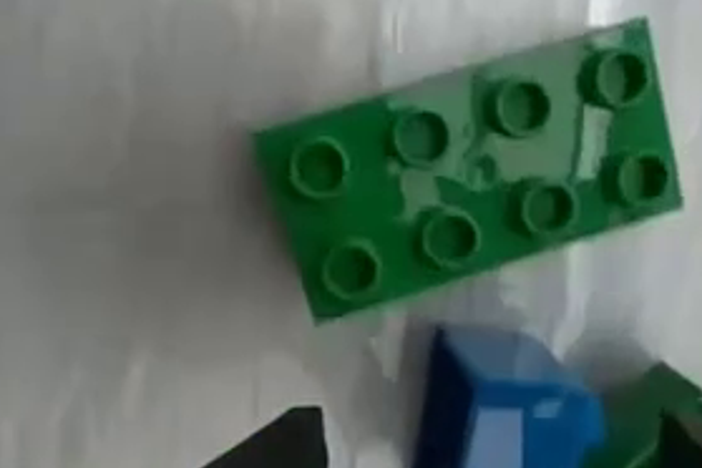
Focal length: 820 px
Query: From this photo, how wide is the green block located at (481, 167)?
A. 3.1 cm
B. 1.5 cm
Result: A
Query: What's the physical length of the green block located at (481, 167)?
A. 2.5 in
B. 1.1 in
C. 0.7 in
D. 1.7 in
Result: A
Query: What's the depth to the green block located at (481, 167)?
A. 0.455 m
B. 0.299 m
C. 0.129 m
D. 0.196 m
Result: C
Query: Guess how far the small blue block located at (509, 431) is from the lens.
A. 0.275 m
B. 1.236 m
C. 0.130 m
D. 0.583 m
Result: C
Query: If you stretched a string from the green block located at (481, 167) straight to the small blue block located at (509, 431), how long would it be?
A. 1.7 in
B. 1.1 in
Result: A
